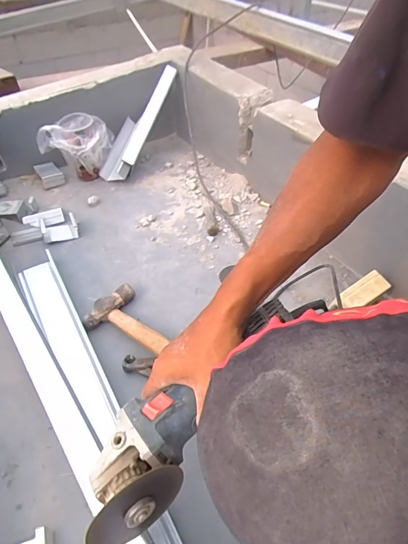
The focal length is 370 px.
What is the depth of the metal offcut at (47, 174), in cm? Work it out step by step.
Edge pixels: (45, 163), (53, 188)
Actual span ≈ 7.0 cm
Span in pixels = √((53 − 45)² + (188 − 163)²) = 26 px
Distance = focal length × actual span ÷ span in pixels = 370 × 7.0 ÷ 26 = 99.6 cm
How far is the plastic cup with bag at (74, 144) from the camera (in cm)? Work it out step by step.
Edge pixels: (41, 127), (102, 167)
Actual span ≈ 19.1 cm
Span in pixels = √((102 − 41)² + (167 − 127)²) = 73 px
Distance = focal length × actual span ÷ span in pixels = 370 × 19.1 ÷ 73 = 96.8 cm
